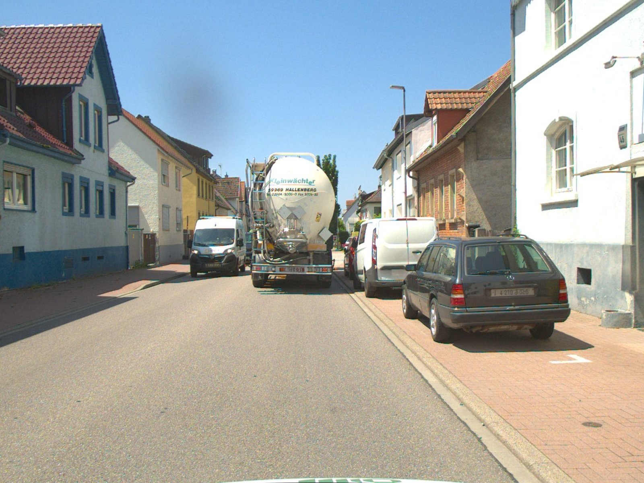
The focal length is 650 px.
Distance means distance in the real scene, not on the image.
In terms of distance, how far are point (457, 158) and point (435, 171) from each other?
13.5 feet

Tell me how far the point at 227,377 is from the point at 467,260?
362cm

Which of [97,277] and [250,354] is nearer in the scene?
[250,354]

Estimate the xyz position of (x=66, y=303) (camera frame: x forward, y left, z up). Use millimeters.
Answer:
(16162, 6374, -1478)

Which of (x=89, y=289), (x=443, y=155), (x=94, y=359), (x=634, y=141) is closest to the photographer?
(x=94, y=359)

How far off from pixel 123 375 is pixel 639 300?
7816mm

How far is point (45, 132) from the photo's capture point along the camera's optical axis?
2349cm

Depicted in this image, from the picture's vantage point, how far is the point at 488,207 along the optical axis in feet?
69.6

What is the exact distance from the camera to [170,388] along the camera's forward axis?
663cm

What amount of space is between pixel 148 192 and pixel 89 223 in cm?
1362

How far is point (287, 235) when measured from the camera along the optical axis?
17987 mm

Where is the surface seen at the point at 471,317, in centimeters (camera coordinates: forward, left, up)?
(864, -198, -96)

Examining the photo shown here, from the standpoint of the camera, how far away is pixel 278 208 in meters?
17.9

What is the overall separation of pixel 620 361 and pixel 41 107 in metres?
22.4

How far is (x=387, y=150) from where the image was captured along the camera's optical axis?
38.5 metres

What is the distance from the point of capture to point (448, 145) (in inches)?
883

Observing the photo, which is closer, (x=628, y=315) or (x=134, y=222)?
(x=628, y=315)

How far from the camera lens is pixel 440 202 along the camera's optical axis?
25922mm

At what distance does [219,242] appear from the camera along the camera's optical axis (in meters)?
28.6

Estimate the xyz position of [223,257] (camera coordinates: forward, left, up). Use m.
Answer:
(27.90, 4.23, -0.66)

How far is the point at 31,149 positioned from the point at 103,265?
8645 mm

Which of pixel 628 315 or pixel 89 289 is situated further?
pixel 89 289

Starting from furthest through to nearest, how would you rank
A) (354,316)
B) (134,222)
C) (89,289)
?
(134,222), (89,289), (354,316)
